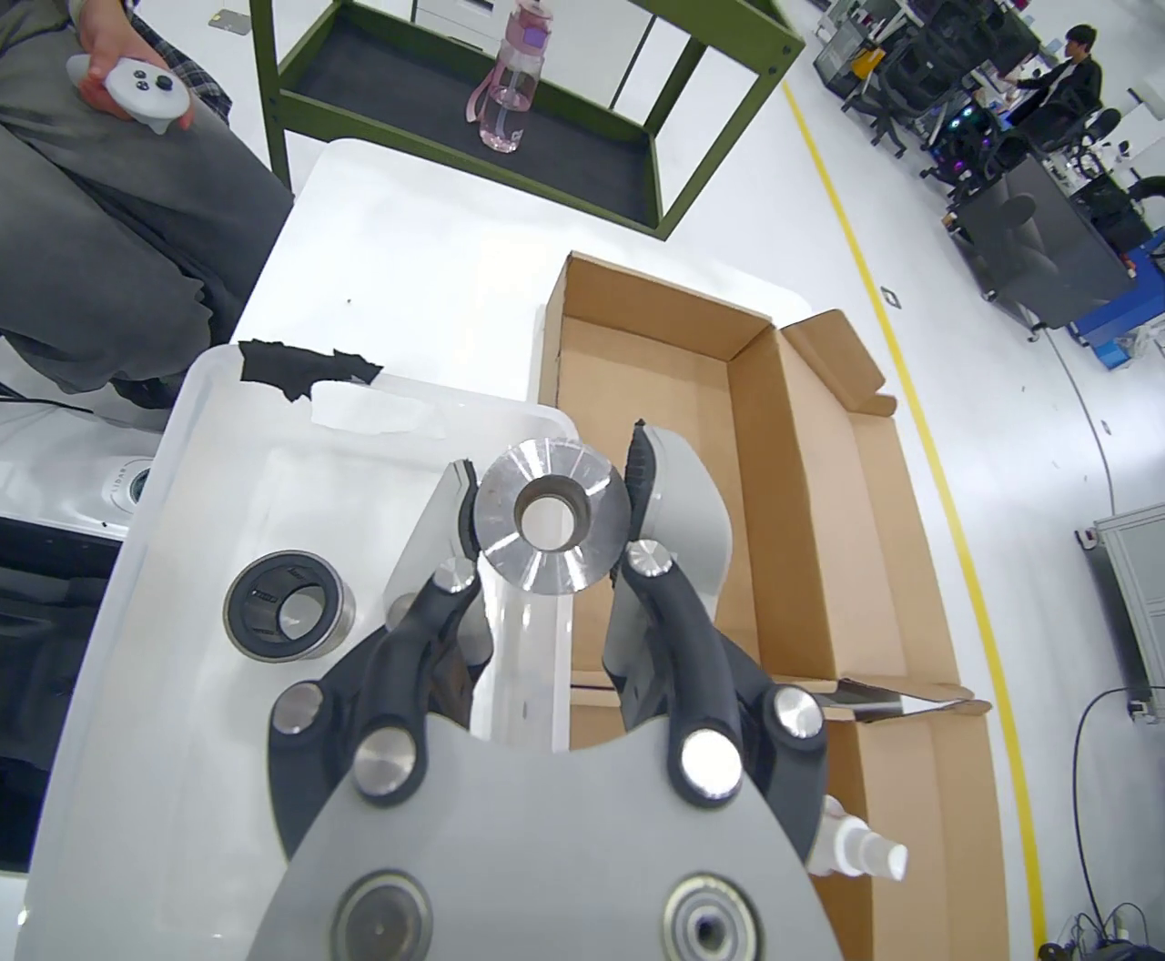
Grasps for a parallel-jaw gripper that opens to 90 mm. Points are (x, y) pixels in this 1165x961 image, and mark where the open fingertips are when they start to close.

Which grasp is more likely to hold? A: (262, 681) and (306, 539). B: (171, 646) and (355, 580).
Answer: A

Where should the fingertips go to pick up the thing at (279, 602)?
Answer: [[258, 680], [333, 546]]

